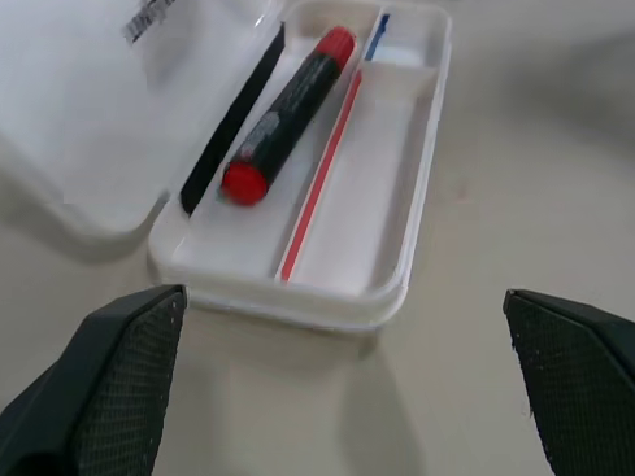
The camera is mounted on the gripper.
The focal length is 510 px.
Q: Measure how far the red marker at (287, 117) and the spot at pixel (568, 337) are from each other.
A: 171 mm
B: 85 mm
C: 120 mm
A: A
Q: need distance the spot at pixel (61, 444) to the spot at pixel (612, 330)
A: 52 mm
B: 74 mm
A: B
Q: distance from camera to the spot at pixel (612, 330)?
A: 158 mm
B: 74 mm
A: B
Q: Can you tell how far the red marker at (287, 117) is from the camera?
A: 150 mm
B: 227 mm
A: B
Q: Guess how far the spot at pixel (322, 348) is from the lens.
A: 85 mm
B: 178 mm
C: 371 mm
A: B
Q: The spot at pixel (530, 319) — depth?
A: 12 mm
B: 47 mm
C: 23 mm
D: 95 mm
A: D
